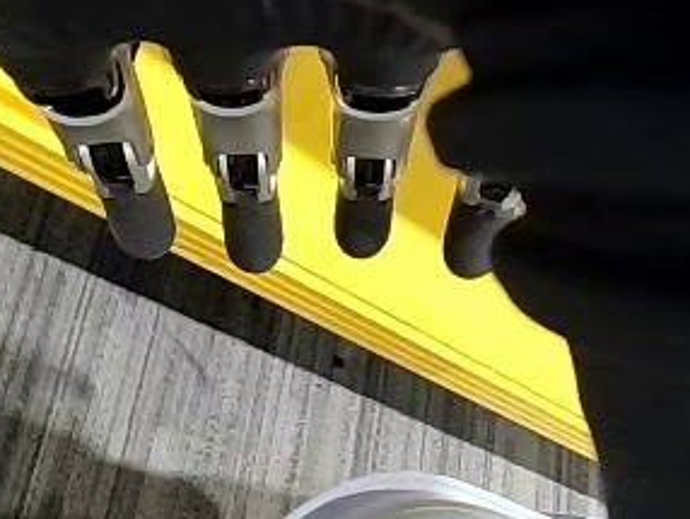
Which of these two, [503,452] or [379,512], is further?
[503,452]

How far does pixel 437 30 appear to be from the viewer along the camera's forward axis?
0.232 ft

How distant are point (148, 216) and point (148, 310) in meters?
0.463

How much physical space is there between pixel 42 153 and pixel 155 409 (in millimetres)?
266

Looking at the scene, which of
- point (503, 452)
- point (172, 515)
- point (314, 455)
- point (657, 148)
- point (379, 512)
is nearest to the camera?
point (657, 148)

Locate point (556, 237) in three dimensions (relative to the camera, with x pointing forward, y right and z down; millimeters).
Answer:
(67, 18, -1)

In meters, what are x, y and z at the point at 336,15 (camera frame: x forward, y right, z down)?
(0.086, -0.001, -0.025)

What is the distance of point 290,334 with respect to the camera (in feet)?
2.297

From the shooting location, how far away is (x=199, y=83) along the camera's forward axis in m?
0.138

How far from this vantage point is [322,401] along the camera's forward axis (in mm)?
698

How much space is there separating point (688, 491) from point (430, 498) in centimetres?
7.3

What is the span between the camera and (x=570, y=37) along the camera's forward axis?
0.192ft

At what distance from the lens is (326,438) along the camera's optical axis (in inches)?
27.07

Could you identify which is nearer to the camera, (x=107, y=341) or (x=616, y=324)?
(x=616, y=324)

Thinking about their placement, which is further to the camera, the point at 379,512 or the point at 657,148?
the point at 379,512

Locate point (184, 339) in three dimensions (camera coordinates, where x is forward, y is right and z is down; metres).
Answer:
(0.626, -0.135, 0.066)

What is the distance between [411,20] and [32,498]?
20.37 inches

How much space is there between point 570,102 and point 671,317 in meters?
0.017

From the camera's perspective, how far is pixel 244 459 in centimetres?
62.3

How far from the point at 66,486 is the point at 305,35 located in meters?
0.509

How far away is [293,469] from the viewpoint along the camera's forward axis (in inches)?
25.64

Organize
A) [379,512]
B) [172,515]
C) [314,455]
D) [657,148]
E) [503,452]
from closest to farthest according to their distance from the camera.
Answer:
[657,148] → [379,512] → [172,515] → [314,455] → [503,452]

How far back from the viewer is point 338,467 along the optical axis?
685mm
